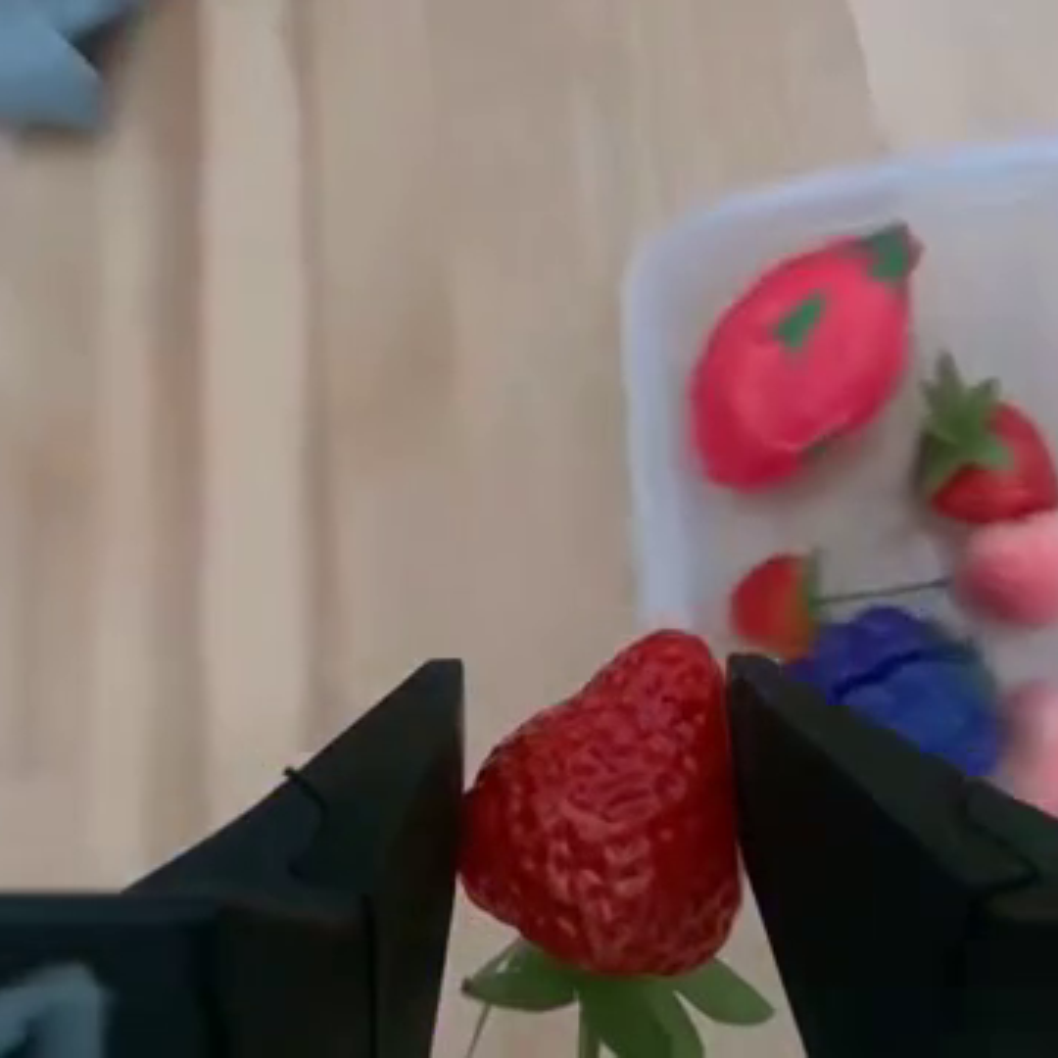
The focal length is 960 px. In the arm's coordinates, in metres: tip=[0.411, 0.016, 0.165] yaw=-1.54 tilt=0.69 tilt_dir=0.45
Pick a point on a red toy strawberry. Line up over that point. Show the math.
Red toy strawberry: pixel (601, 800)
Going straight down, the gripper lands at: (591, 696)
Offset right in the picture ≈ 0.005 m
Offset up in the picture ≈ -0.011 m
Picture right, in the arm's axes = (cos(yaw), sin(yaw)) = (cos(-1.54), sin(-1.54)) = (0.031, -1.000)
Picture up, in the arm's axes = (-sin(yaw), cos(yaw)) = (1.000, 0.031)
Move = offset right · picture right + offset up · picture up = 0.005 · (0.031, -1.000) + (-0.011) · (1.000, 0.031) = (-0.011, -0.005) m
Goal = tip + move = (0.411, 0.016) + (-0.011, -0.005) = (0.400, 0.011) m
Distance to move = √((-0.011)² + (-0.005)²) = 0.012 m
Lined up already (within 0.02 m)? 0.012 < 0.02, so yes
